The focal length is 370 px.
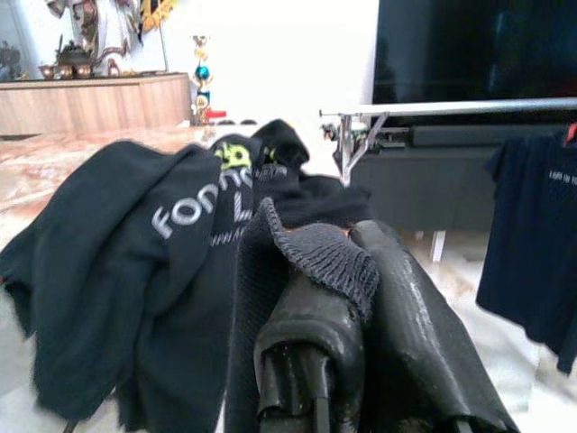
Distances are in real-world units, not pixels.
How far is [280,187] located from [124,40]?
1.366 metres

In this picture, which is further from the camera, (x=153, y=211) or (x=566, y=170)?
(x=566, y=170)

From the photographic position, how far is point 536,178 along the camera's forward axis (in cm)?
97.1

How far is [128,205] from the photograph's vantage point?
1.106 feet

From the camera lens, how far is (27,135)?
1.239 meters

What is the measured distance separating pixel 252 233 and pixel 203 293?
28.6 cm

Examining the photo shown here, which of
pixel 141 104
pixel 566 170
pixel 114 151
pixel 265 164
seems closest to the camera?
pixel 114 151

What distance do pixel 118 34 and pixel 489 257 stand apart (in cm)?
157.6

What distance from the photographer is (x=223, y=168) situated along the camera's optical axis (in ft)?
1.367

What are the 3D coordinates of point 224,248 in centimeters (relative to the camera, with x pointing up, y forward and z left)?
(-3.8, 36.9, 6.5)

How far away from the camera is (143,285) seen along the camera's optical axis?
1.056 feet

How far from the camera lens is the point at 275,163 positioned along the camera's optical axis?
54.7 centimetres

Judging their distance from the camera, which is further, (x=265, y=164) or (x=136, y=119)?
(x=136, y=119)

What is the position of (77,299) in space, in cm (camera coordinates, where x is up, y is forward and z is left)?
(-7.5, 30.4, 17.8)

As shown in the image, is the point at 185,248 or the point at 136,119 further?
the point at 136,119

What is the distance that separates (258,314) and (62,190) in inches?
13.58

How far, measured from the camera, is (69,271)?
0.304m

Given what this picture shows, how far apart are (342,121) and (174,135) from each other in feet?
1.542

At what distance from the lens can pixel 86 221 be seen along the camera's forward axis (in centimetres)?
32.5

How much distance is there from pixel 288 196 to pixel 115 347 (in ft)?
0.854

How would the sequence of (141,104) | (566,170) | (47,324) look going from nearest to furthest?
(47,324) < (566,170) < (141,104)

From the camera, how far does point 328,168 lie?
0.701 m

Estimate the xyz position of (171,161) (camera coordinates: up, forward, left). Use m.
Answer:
(0.054, 0.394, 0.127)
